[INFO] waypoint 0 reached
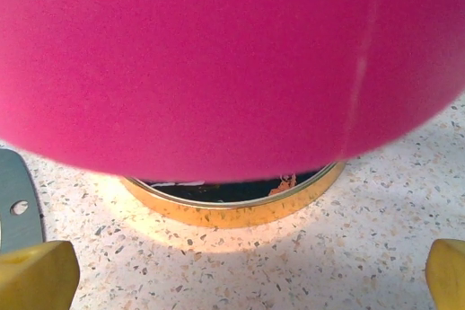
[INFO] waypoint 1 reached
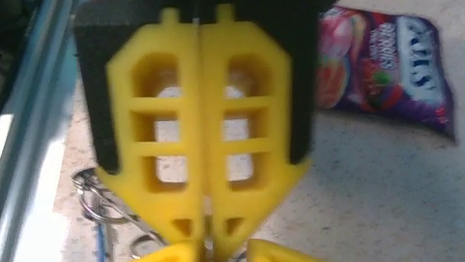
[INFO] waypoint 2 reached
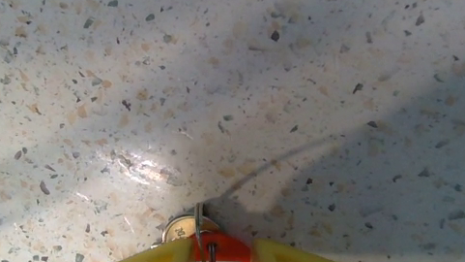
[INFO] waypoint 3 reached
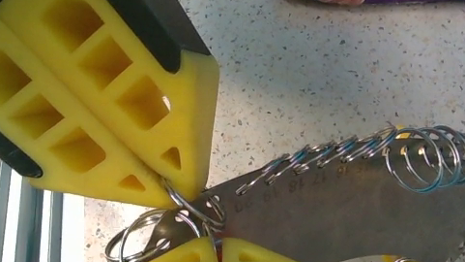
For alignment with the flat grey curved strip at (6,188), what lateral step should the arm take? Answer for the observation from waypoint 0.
5.4 in left
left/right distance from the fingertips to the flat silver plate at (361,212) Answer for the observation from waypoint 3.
2.0 in right
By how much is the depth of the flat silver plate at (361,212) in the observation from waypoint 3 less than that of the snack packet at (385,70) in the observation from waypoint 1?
6.6 in
